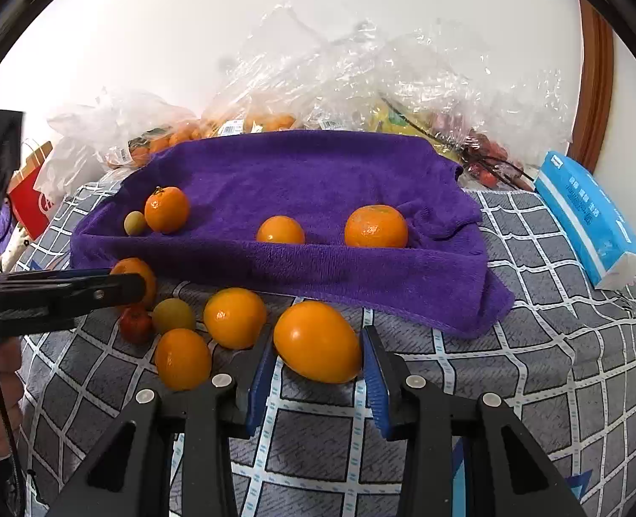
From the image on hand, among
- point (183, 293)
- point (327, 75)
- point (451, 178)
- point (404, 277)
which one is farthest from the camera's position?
point (327, 75)

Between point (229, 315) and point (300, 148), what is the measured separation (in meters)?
0.233

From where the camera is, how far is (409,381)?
0.075 m

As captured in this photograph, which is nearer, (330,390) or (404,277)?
(330,390)

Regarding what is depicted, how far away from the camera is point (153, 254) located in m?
0.158

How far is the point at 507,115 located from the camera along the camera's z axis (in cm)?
26.2

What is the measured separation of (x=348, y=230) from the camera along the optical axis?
0.169m

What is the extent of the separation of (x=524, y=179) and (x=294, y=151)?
1.011 feet

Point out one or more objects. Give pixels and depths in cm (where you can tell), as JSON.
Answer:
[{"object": "blue tissue pack", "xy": [588, 219]}, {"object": "purple towel", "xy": [313, 175], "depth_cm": 26.7}, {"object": "yellow fruit", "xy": [172, 315], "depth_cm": 13.2}, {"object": "oval orange fruit", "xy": [316, 341], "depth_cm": 9.8}, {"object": "small red fruit", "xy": [135, 325], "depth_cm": 12.8}, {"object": "red paper bag", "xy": [29, 198]}]

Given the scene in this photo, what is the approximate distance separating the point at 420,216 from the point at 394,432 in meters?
0.171

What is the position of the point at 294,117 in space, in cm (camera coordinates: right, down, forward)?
(-3.5, -21.1, 35.0)

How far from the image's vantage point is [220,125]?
0.368 metres

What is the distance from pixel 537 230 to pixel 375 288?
19.5cm

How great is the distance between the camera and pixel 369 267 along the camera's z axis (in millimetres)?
138

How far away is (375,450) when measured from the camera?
0.094 meters

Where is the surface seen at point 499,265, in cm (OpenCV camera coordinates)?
(14.0, 0.4, 16.7)

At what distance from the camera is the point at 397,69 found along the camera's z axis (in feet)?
0.861

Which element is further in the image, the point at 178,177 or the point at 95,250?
the point at 178,177
